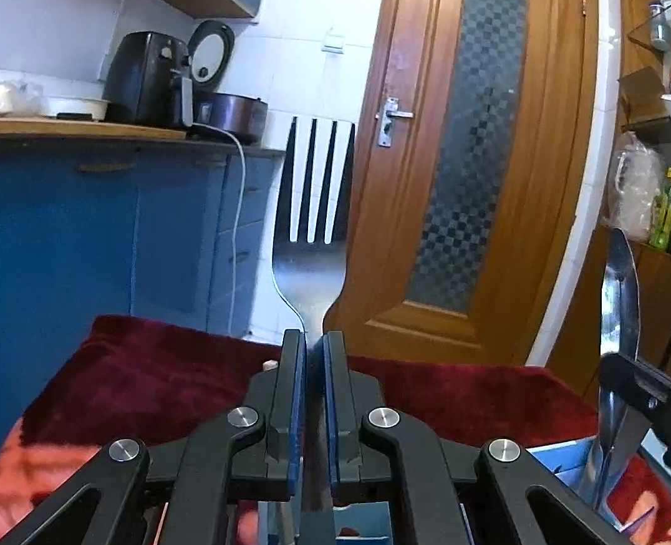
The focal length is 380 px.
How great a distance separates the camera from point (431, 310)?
4.691 ft

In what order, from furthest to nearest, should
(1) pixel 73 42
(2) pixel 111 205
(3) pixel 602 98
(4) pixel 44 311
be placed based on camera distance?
(3) pixel 602 98 > (1) pixel 73 42 > (2) pixel 111 205 > (4) pixel 44 311

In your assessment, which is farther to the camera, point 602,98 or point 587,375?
point 602,98

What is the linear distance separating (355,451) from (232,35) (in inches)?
61.19

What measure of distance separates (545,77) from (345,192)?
141.7cm

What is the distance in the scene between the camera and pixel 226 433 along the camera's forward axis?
0.075 metres

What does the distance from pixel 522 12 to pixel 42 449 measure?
1.664 meters

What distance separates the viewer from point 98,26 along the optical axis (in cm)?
85.5

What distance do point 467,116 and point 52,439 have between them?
139.4cm

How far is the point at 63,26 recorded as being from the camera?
2.398ft

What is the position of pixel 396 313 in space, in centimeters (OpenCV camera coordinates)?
(23.1, 15.9, 145.4)

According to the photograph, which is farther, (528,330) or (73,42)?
(528,330)

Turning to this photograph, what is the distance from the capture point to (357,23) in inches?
47.82

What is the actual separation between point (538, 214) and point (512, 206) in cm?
10.8

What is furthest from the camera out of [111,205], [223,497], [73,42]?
[73,42]

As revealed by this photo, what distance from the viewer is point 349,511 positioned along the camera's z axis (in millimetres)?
151

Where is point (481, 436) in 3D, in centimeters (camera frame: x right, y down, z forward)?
(14.1, 15.9, 32.8)

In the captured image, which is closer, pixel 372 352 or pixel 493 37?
pixel 493 37

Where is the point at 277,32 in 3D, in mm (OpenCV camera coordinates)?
(-218, -931, 1276)

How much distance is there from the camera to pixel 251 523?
201 mm

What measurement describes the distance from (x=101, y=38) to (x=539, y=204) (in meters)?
1.615

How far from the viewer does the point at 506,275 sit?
1.346 metres

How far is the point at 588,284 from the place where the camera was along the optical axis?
1.086 meters
